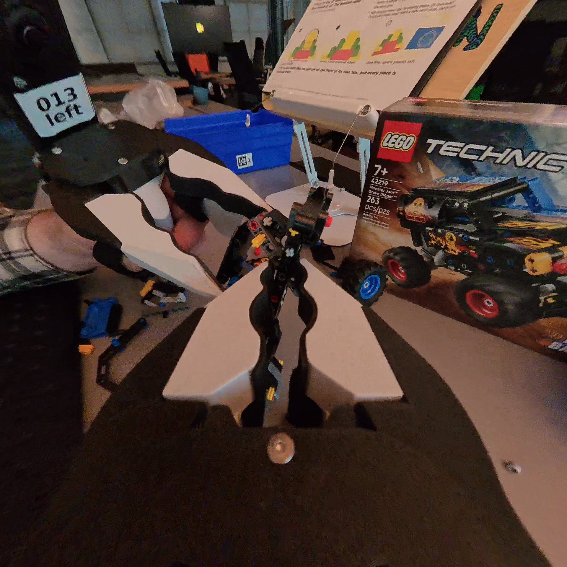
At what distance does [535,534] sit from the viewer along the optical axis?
155mm

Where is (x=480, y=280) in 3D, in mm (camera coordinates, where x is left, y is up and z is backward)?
(-194, 3, -234)

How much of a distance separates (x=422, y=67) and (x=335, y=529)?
367mm

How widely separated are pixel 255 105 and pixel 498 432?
292.4 centimetres

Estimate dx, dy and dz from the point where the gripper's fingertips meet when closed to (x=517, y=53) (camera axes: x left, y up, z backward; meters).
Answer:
(-0.844, 0.816, -0.707)

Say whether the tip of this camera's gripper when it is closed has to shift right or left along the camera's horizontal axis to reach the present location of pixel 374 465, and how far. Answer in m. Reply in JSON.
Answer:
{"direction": "right", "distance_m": 0.018}

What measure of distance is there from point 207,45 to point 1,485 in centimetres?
681.2

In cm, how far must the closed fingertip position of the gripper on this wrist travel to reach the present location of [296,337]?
13.5

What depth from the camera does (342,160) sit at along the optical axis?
0.679m

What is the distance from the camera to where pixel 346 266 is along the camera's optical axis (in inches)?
12.69

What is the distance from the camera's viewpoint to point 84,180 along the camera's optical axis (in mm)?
147

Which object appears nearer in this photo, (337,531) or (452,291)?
(337,531)

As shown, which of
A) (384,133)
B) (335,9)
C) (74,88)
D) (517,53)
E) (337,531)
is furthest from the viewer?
(517,53)

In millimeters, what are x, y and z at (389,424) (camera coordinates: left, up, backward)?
(-26, -34, -58)

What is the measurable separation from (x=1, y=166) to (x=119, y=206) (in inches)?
177.35

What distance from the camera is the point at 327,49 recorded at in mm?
345

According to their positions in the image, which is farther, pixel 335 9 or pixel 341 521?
pixel 335 9

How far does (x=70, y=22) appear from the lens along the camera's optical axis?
4.457 meters

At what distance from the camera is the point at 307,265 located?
4.82 inches

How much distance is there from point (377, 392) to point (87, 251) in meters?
0.257

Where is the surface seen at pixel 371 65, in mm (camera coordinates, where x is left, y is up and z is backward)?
(-108, 267, -292)

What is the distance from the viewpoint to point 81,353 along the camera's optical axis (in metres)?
0.251

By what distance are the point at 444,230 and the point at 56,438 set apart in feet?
1.210

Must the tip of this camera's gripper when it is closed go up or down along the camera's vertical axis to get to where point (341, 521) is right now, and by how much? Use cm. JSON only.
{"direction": "down", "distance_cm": 5.5}

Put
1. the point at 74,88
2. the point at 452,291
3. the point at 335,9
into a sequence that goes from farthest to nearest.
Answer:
1. the point at 335,9
2. the point at 452,291
3. the point at 74,88

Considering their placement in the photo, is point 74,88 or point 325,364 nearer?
point 325,364

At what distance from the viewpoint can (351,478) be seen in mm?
45
